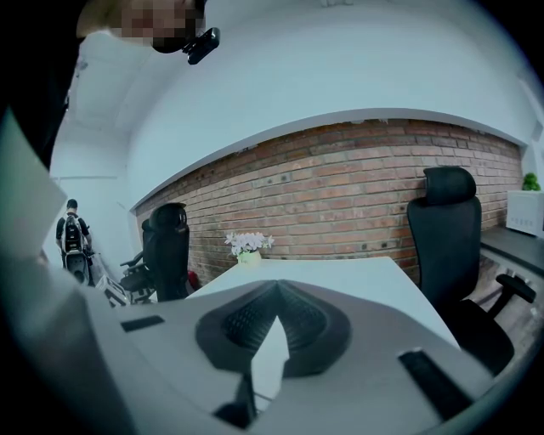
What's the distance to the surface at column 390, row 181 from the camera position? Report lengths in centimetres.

50.9 centimetres

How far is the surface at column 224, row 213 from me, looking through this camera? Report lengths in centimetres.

87.9 centimetres

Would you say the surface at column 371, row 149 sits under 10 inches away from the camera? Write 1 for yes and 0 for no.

0

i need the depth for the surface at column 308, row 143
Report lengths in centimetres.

62.8 centimetres

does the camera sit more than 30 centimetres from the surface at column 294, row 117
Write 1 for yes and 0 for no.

1

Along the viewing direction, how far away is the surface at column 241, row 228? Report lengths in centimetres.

84.1 centimetres

